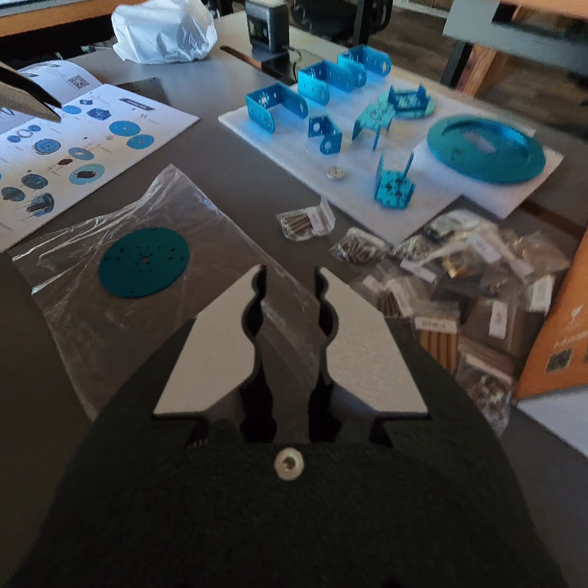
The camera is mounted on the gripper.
What is the distance between pixel (487, 316) and pixel (512, 413), measured point to point? In centimeters, please. Round it. Answer in JSON. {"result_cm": 7}
At what distance from the camera does pixel (531, 84) appear? In centimeters, please. Round it. Answer in JSON. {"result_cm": 194}
What's the z-distance of pixel (344, 148) from the camera? In centimeters, please. Round it. Answer in JSON. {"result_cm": 31}
